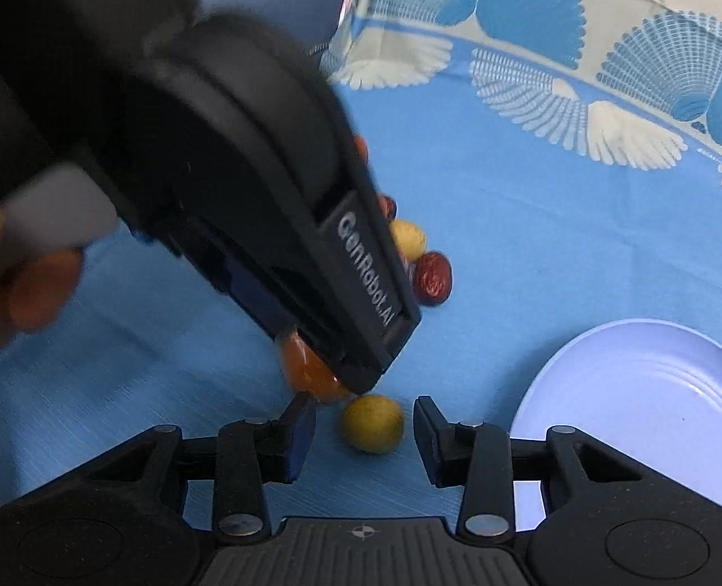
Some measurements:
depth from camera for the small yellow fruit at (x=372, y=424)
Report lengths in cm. Approx. 16.5 centimetres
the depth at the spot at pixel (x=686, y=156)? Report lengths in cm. Approx. 34.5 centimetres
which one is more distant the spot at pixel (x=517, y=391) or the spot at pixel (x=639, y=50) The spot at pixel (x=639, y=50)
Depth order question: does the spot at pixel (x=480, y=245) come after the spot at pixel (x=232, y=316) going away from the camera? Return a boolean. True
